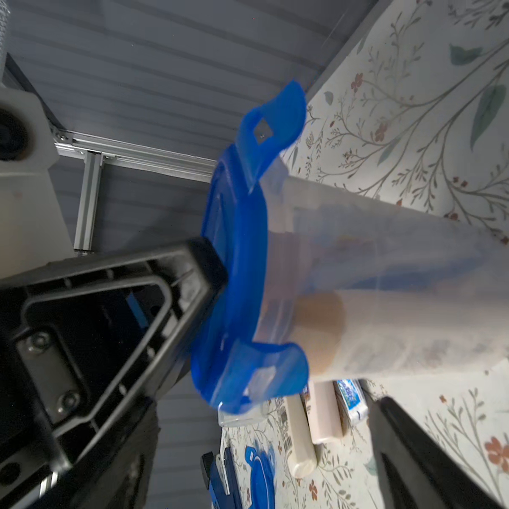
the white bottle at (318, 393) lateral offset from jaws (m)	right 0.045
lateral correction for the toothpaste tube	right
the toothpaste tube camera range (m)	0.238
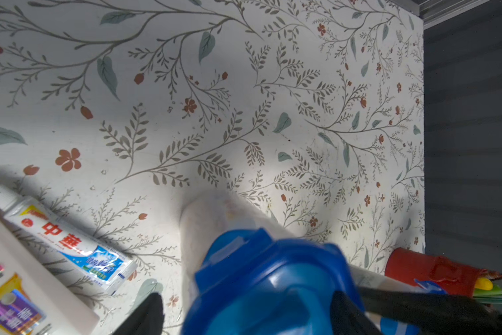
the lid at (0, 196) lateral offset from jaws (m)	left 0.156
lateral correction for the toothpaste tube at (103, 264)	left
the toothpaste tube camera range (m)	0.179
